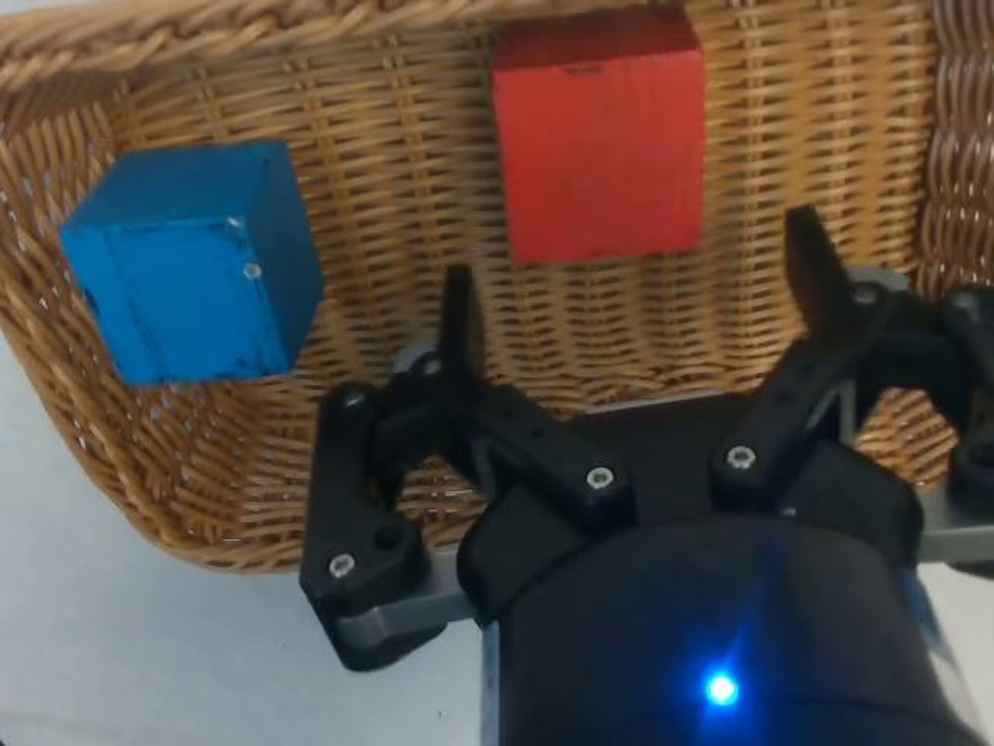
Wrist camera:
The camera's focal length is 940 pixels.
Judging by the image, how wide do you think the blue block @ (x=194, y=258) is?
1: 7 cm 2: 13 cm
1
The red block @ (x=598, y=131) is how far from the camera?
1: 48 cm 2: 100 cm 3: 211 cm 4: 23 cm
4
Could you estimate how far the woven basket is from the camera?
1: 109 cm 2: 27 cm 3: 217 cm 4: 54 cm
2
